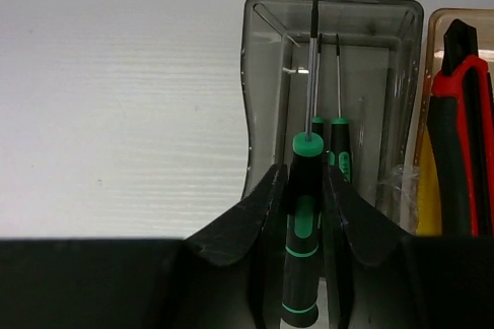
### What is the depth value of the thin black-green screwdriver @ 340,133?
That's 0.230m.

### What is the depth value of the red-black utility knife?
That's 0.175m.

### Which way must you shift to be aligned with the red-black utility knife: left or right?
Right.

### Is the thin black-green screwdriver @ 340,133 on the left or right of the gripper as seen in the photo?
The thin black-green screwdriver @ 340,133? right.

